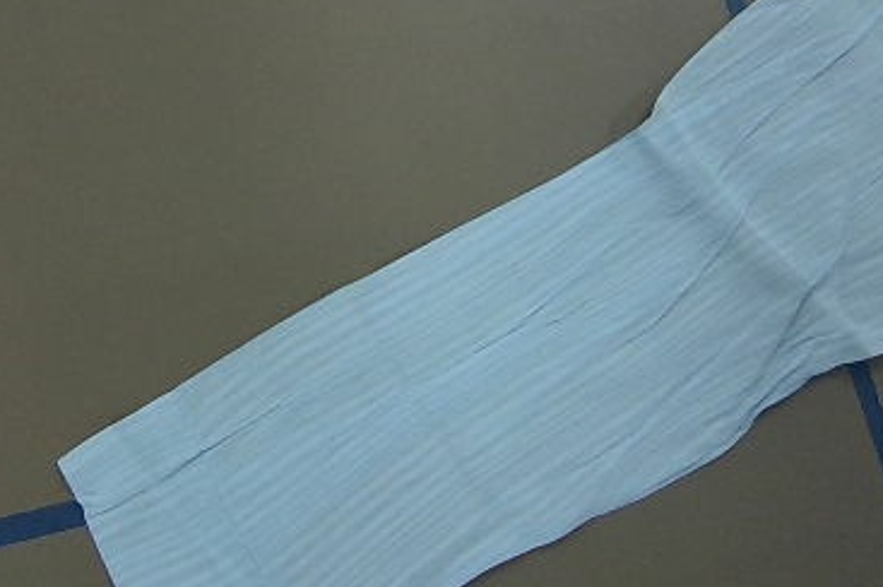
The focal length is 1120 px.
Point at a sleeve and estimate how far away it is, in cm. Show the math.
Position in the image: (812, 205)
Opposite edges: (503, 207), (687, 471)
Apparent size = √((687 − 503)² + (471 − 207)²) = 322 px
True size ≈ 13.2 cm
Depth = focal length × true size ÷ apparent size = 1120 × 13.2 ÷ 322 = 45.9 cm
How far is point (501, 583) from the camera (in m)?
0.43
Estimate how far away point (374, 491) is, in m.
0.43
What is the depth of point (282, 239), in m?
0.46
